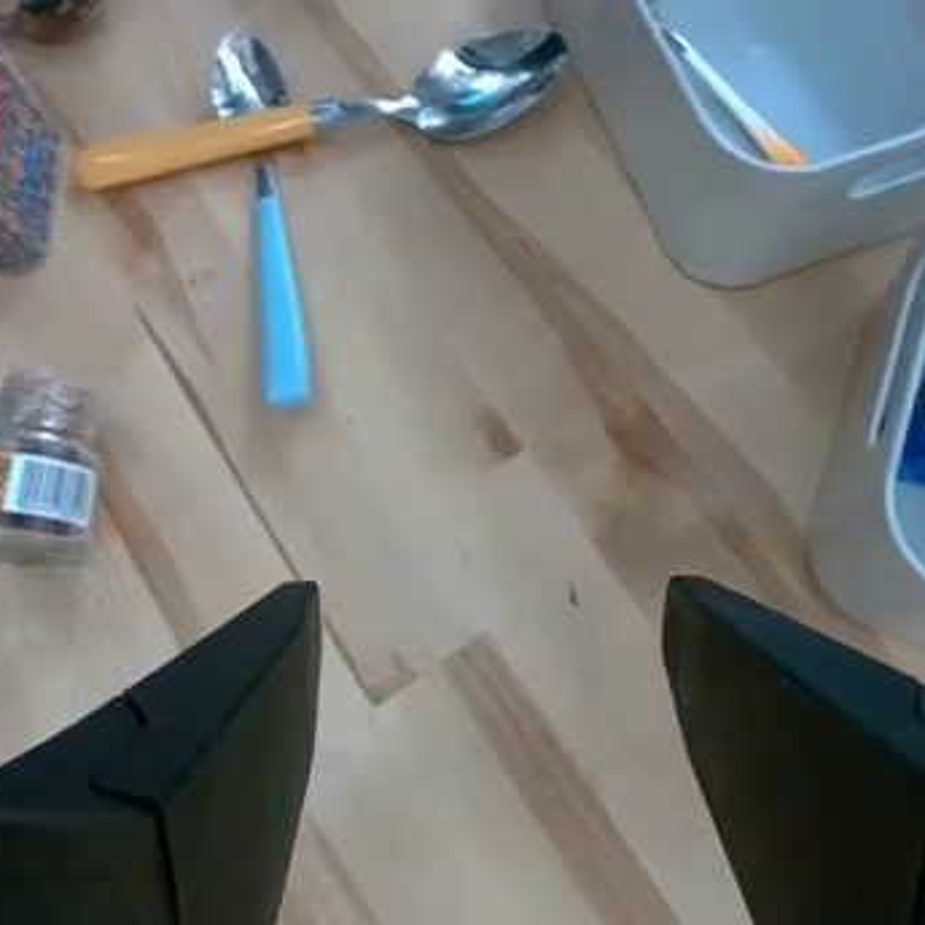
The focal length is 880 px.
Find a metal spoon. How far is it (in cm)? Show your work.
Position in the image: (482, 82)
Opposite edges: (114, 187), (565, 63)
Apparent size = sqrt((565 - 114)^2 + (187 - 63)^2) = 468 px
Actual size: about 17.7 cm
Distance = focal length * actual size / apparent size = 880 * 17.7 / 468 = 33.3 cm
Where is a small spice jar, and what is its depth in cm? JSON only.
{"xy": [30, 488], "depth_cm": 26.6}
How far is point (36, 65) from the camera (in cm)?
35.9
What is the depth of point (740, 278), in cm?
29.8
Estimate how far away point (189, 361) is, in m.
0.316
